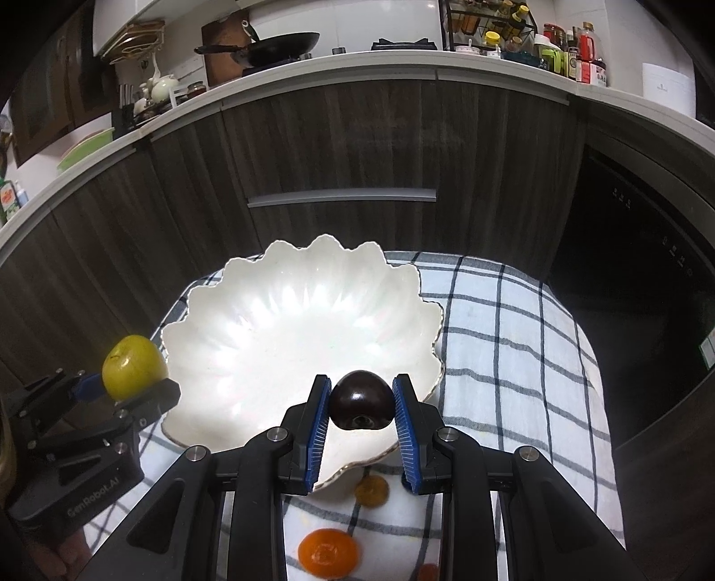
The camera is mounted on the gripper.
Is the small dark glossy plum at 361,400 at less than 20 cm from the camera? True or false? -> True.
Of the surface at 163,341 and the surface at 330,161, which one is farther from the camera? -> The surface at 330,161.
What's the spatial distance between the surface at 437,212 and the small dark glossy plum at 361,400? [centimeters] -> 73.6 cm.
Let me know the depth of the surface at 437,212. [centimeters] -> 73.3 cm.
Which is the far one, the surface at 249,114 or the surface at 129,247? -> The surface at 129,247.
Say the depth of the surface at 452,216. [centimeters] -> 73.0 cm.
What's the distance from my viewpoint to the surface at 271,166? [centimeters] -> 70.1 cm.
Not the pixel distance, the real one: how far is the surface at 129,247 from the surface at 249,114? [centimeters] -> 59.3 cm.
